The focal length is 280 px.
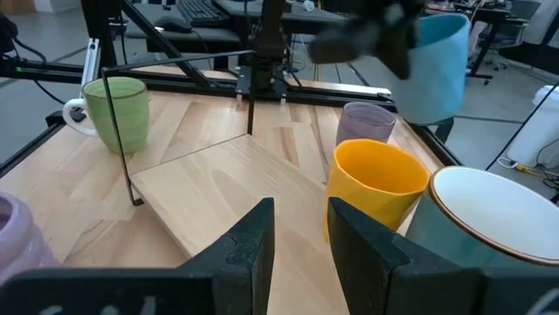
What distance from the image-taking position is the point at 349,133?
46.1 cm

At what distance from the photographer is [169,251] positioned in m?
0.33

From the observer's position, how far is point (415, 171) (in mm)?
277

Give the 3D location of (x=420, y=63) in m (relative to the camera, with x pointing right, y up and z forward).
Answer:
(0.148, 0.100, 0.292)

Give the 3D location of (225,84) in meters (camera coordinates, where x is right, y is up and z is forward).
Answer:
(-0.135, 0.194, 0.729)

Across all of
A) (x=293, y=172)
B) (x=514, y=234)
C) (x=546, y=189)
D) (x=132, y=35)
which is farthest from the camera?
(x=546, y=189)

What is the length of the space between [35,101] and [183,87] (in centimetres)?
241.4

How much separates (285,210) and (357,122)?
0.20 m

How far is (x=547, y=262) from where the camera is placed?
16.3 cm

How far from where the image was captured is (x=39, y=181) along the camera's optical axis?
396mm

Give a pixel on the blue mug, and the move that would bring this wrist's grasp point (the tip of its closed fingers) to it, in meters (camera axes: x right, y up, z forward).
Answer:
[437, 65], offset (0.155, 0.117, 0.184)

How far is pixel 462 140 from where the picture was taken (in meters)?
2.49

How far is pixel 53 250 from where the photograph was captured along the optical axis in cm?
31.1

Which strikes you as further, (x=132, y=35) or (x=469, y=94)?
(x=469, y=94)

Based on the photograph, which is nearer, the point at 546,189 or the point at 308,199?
the point at 308,199

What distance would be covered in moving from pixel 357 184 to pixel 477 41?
464.5 centimetres

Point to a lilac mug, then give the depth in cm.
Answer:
[367, 127], 44.0 cm

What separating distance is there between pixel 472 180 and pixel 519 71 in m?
6.24

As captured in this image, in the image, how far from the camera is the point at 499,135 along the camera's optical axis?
2663mm
